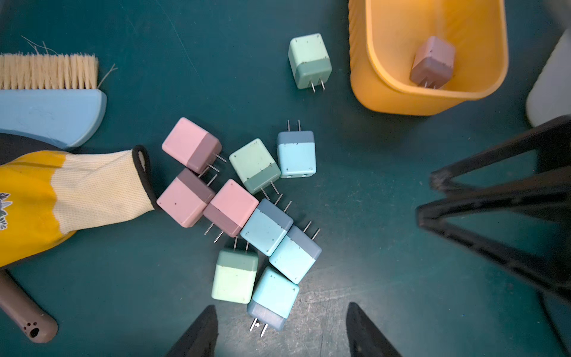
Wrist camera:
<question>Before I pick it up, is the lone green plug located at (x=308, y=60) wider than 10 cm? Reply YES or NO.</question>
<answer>NO</answer>
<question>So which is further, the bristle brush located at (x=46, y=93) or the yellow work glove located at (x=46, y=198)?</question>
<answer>The bristle brush</answer>
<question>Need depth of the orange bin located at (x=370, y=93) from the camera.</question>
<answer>22.5 cm</answer>
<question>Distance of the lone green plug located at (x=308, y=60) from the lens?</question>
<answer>22.8 cm</answer>
